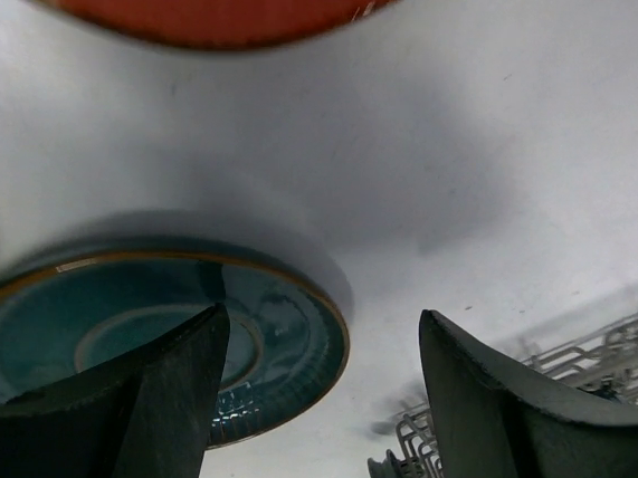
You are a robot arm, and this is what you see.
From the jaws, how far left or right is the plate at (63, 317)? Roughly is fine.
8 cm left
